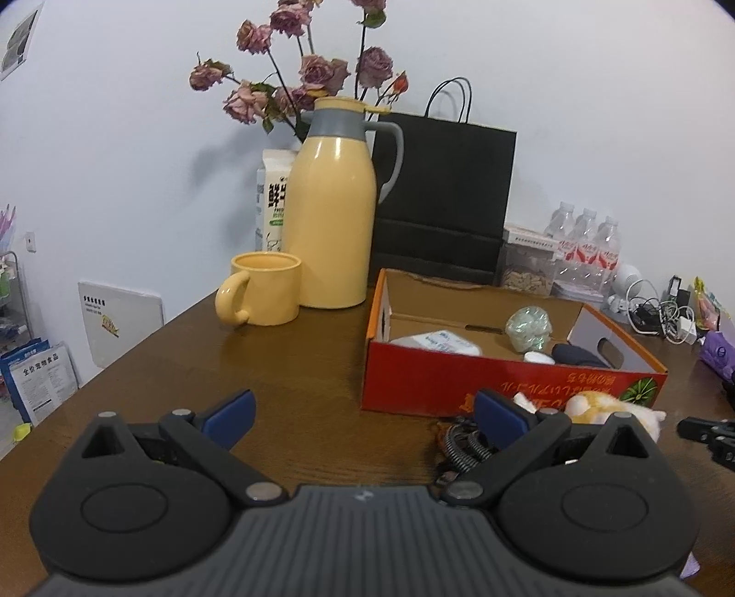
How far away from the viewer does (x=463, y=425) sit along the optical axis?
23.8 cm

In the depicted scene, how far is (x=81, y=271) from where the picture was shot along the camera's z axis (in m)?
0.872

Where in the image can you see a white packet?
(437, 342)

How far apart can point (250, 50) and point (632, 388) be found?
0.738m

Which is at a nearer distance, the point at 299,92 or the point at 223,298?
the point at 223,298

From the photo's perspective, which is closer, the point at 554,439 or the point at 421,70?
the point at 554,439

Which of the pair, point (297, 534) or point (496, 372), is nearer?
point (297, 534)

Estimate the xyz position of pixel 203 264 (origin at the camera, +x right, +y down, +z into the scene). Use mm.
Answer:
(-412, -109, 802)

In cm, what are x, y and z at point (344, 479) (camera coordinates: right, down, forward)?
(-1.4, 12.1, 22.0)

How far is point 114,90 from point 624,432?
1209mm

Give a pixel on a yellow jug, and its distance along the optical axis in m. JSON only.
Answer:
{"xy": [333, 216], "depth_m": 0.462}

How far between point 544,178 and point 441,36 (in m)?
0.383

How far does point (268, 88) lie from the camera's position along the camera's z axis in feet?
1.699

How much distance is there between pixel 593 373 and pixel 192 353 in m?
0.411

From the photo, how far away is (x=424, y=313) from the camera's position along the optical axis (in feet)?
1.629

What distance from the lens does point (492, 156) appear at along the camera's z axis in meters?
0.533

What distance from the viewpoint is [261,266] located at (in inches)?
18.87

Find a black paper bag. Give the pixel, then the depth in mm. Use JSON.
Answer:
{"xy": [443, 198], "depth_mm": 577}

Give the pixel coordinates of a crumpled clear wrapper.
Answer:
(528, 327)

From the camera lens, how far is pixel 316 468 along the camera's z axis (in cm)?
22.7

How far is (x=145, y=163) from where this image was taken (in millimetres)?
727
